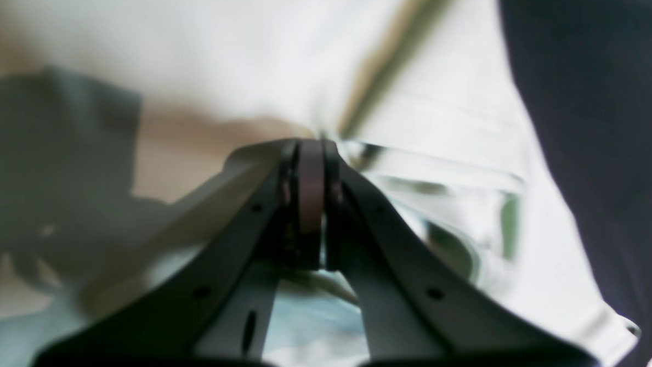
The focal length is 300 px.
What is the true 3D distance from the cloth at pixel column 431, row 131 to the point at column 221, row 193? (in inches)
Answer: 3.5
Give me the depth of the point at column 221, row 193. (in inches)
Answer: 4.2
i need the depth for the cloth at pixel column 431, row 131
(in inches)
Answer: 5.1
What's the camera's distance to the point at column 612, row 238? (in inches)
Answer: 9.1
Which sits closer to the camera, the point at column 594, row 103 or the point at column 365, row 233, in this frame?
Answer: point at column 365, row 233
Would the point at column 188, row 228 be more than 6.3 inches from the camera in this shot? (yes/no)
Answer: No.
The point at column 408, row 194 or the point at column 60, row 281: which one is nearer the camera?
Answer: point at column 60, row 281
